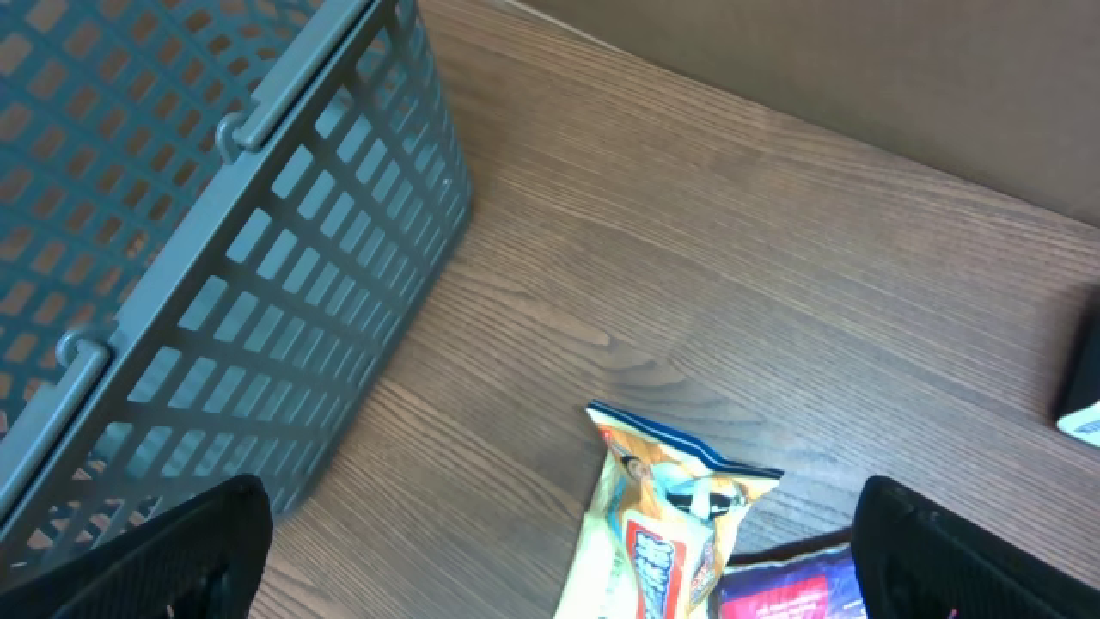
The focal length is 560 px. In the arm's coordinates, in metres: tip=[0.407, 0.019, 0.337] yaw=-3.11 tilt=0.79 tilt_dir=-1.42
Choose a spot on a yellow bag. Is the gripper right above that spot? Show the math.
Yellow bag: pixel (674, 496)
Going straight down, the gripper lands at: (601, 503)
Offset right in the image ≈ 0.046 m
Offset up in the image ≈ 0.005 m
Image right, in the arm's axes = (cos(yaw), sin(yaw)) = (cos(-3.11), sin(-3.11)) = (-1.000, -0.032)
Image up, in the arm's axes = (-sin(yaw), cos(yaw)) = (0.032, -1.000)
Move = offset right × image right + offset up × image up = 0.046 × (-1.000, -0.032) + 0.005 × (0.032, -1.000) = (-0.046, -0.006) m
New position = tip + move = (0.407, 0.019) + (-0.046, -0.006) = (0.361, 0.013) m
Distance to move = √((-0.046)² + (-0.006)²) = 0.046 m
Lined up (within 0.02 m)? 0.046 ≥ 0.02, so no
